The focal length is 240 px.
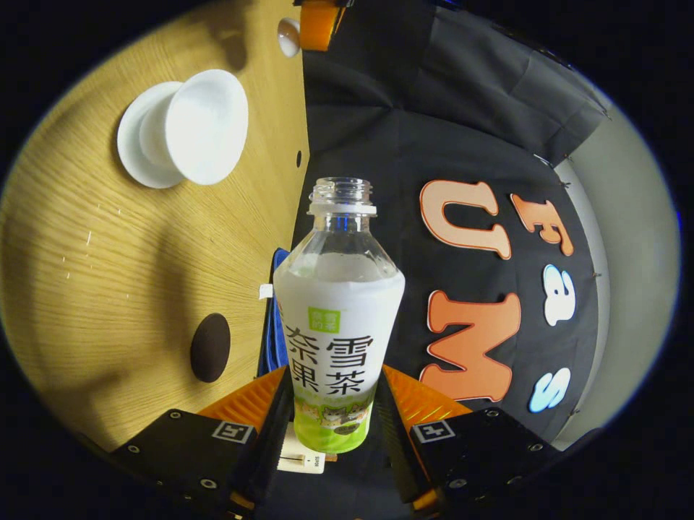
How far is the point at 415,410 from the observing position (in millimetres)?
79

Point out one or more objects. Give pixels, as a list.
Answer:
- water bottle (339, 318)
- coaster (210, 347)
- lid (288, 37)
- teacup (207, 126)
- blue towel (277, 325)
- table (105, 260)

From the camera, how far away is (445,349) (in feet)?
1.581

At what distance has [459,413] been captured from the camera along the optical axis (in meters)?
0.071

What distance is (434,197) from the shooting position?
2.004 feet

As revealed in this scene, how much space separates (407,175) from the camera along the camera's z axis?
62.1cm

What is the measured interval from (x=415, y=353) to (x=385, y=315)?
1.576 ft

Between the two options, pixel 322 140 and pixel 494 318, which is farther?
pixel 322 140

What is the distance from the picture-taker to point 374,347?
8.7 centimetres

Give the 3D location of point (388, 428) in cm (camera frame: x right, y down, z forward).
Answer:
(2.0, 8.5, 7.5)

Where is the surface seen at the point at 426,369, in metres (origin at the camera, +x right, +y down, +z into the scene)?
(0.195, 0.292, 0.468)

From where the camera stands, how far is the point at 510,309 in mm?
520

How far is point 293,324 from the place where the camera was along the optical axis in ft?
0.269

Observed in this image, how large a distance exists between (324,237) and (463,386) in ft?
1.989

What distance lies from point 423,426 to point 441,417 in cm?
1.5

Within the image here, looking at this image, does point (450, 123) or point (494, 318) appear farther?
point (450, 123)

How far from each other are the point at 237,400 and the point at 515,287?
2.358ft

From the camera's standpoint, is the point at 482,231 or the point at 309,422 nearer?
the point at 309,422
